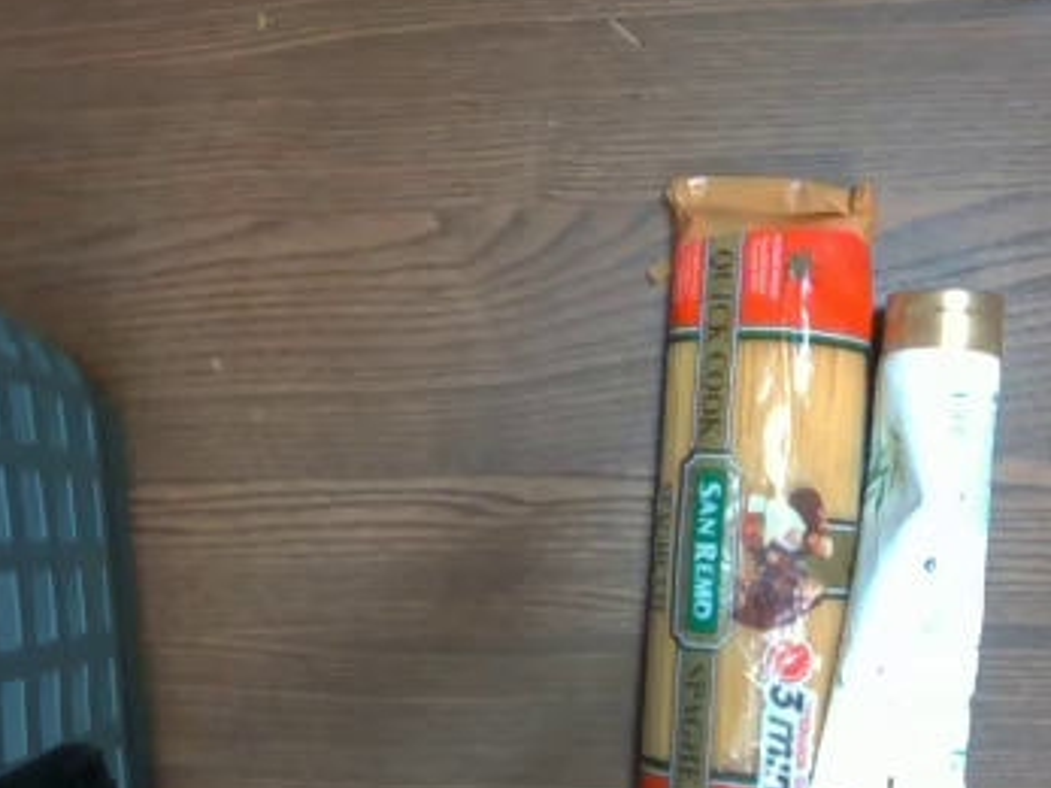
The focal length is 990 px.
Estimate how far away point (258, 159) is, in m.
0.462
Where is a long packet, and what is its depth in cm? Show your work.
Location: (758, 495)
Edge pixels: (656, 552), (849, 564)
Size in the image = √((849 − 656)² + (564 − 552)²) = 193 px
True size ≈ 7.9 cm
Distance = focal length × true size / size in the image = 990 × 7.9 / 193 = 40.5 cm
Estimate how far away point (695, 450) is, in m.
0.411
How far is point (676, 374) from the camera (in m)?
0.423
